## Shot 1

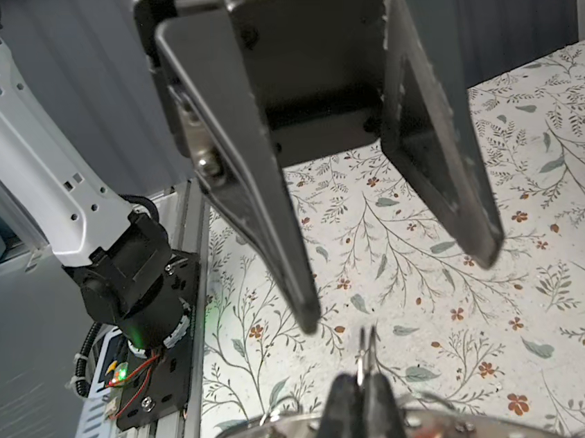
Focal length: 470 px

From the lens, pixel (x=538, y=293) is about 431 millimeters away.
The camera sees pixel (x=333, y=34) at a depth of 145 millimeters.
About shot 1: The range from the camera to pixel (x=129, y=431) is 520 millimeters.
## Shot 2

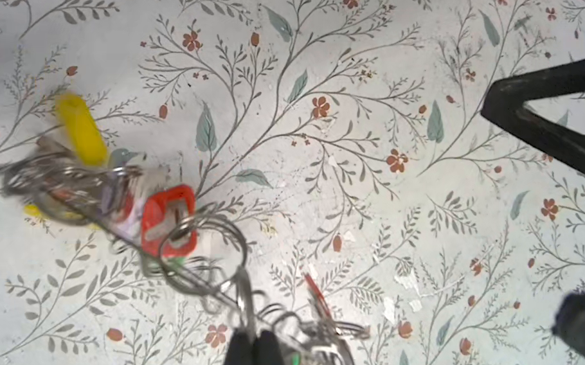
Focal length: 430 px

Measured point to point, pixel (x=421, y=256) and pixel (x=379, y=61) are 148 millimeters apart.
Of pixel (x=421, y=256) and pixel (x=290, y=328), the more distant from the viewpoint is pixel (x=421, y=256).
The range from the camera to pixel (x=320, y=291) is 323 millimeters.
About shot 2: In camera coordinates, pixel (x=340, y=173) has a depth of 333 millimeters.
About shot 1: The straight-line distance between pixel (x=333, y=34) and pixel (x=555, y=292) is 384 millimeters.
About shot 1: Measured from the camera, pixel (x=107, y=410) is 542 millimeters away.
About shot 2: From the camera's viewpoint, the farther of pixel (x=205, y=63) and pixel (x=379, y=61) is pixel (x=379, y=61).
